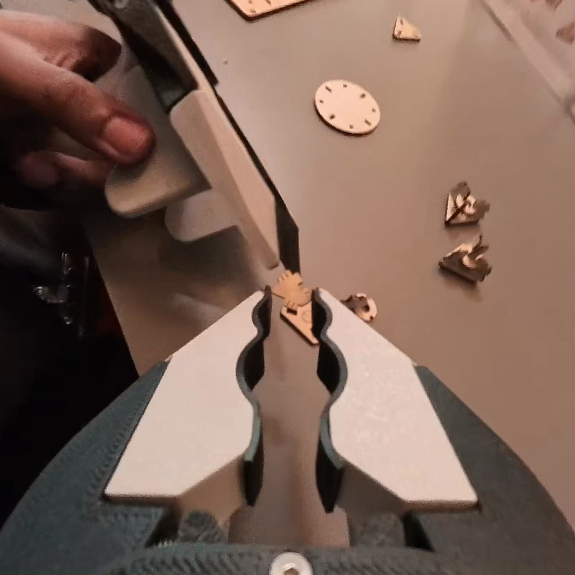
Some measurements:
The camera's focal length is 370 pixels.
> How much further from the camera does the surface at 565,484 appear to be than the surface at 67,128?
Approximately 52 mm
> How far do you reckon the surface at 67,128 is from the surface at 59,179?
Approximately 46 mm
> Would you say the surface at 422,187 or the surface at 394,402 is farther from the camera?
The surface at 422,187
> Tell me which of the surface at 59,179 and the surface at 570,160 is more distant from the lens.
The surface at 570,160
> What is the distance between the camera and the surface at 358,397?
Approximately 81 mm
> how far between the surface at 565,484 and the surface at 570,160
Approximately 281 mm
